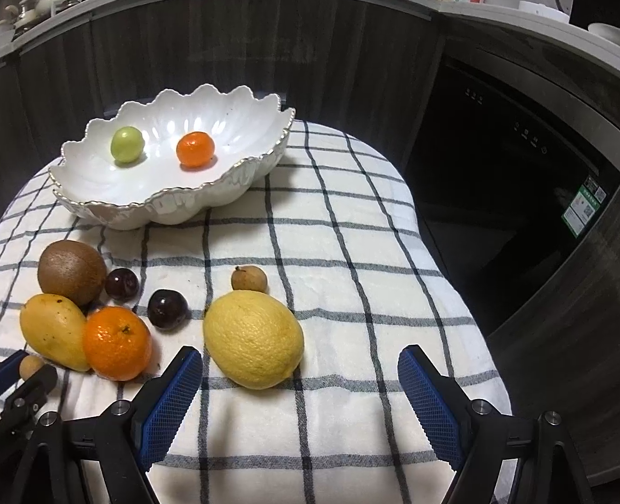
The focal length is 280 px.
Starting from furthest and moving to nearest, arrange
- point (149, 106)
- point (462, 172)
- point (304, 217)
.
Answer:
1. point (462, 172)
2. point (149, 106)
3. point (304, 217)

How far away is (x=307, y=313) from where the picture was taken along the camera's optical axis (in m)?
0.205

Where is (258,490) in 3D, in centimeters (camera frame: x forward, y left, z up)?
(11.6, 2.8, -13.4)

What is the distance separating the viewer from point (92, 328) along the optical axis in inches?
5.12

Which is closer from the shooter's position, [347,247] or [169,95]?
[347,247]

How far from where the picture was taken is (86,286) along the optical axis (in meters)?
0.162

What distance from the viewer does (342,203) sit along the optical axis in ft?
0.988

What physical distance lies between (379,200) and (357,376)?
204 mm

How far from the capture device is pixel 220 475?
11.9 cm

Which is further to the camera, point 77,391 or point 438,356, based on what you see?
point 438,356

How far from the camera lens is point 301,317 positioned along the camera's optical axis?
20.2cm

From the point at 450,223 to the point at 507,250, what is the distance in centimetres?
21.5

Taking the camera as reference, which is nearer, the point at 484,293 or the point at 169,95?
the point at 169,95

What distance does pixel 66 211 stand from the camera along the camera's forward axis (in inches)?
9.76

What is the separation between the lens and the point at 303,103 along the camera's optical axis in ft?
2.421

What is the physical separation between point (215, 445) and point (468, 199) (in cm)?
64.1

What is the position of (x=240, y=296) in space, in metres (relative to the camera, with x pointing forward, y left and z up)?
(0.155, 0.039, -0.025)

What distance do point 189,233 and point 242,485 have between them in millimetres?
211

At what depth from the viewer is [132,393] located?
142mm

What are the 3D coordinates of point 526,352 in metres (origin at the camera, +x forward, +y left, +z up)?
(0.353, -0.369, -0.161)

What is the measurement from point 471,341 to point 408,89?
2.494 ft

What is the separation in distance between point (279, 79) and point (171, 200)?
2.165ft

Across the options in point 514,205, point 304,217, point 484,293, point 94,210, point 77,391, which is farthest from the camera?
point 484,293
